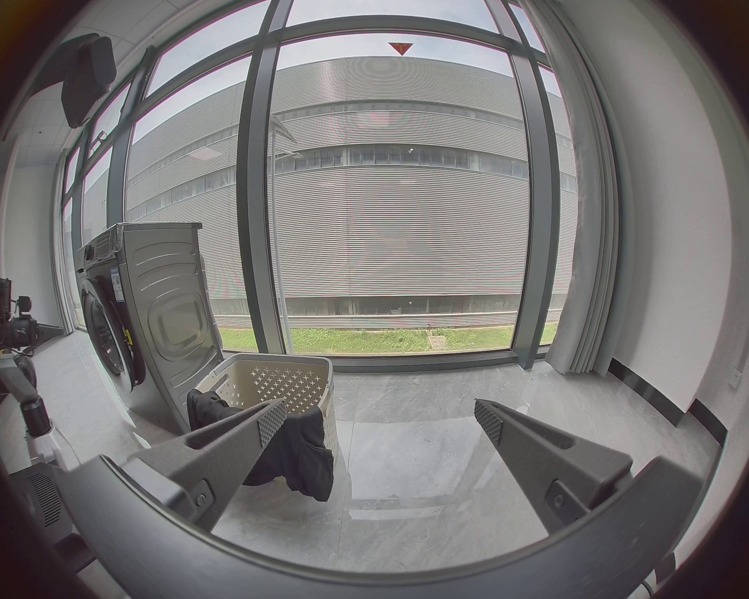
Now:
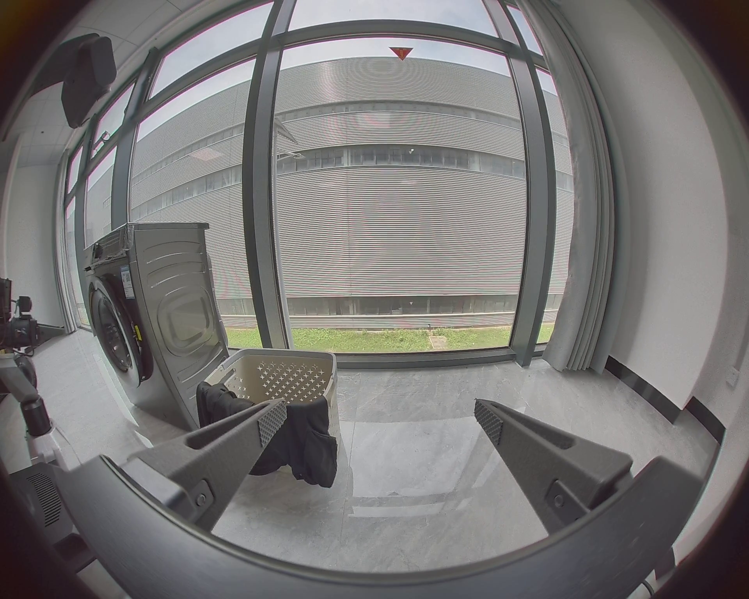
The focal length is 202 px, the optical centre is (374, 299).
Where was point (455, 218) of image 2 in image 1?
[457, 217]
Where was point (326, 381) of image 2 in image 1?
[322, 388]
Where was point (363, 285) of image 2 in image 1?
[362, 286]
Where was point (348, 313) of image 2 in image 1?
[348, 313]
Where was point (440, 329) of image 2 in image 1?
[440, 329]
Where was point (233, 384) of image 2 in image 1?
[225, 391]
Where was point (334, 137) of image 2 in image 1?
[332, 137]
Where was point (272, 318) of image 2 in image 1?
[267, 320]
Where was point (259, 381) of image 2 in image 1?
[253, 387]
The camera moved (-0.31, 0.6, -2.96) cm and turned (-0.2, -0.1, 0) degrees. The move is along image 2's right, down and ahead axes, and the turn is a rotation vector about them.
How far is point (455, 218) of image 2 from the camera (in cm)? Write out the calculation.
In image 1: (457, 217)
Lens distortion: small
With the camera's turn undone = (457, 217) rotated by (0.2, 0.1, 0) degrees = (458, 216)
Shift in x = 458 - 455 = 3 px, too small to triangulate
Estimated depth ~ 95.8 cm
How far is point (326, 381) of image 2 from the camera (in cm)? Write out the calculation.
In image 1: (322, 388)
Lens distortion: small
With the camera's turn undone = (322, 388) rotated by (0.2, 0.1, 0) degrees = (322, 387)
Shift in y = 387 - 381 = 6 px, too small to triangulate
Estimated depth ~ 65.5 cm
